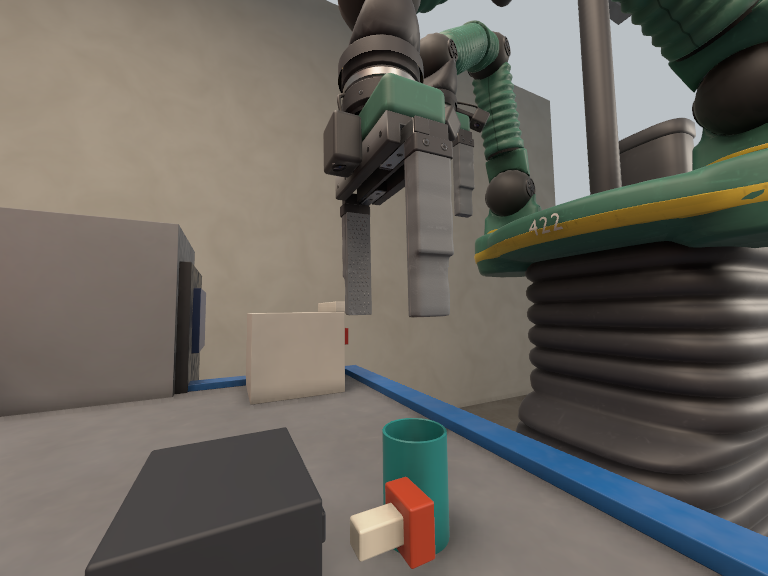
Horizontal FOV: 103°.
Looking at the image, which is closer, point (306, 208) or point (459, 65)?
point (459, 65)

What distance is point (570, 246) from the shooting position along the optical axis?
50.5 centimetres

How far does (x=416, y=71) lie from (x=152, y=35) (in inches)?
131.47

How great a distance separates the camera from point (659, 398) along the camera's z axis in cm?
44.5

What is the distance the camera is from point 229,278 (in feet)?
8.22

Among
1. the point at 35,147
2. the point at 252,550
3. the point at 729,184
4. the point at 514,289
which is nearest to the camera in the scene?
the point at 252,550

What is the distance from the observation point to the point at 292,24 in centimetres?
289.6

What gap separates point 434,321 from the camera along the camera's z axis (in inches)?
133.14

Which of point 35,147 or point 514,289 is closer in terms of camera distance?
point 35,147

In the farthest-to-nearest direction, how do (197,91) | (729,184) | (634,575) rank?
(197,91), (729,184), (634,575)

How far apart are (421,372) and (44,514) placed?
3086 millimetres

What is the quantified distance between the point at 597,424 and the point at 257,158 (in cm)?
293.9

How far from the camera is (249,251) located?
2.59 metres

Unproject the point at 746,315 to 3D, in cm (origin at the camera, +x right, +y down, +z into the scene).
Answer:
(48.7, 3.7, 41.3)

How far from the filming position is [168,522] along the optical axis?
13.8 centimetres

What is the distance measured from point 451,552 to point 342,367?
0.59 meters

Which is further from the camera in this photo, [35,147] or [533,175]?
[533,175]

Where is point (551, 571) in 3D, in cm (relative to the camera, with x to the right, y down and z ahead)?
(14.2, 24.1, 26.1)

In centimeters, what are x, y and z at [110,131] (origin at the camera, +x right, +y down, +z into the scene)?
(-198.2, -113.4, 222.7)

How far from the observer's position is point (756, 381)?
0.41m

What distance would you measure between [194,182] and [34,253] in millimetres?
2004

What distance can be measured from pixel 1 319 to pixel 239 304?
1.87 m

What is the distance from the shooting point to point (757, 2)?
0.34 m
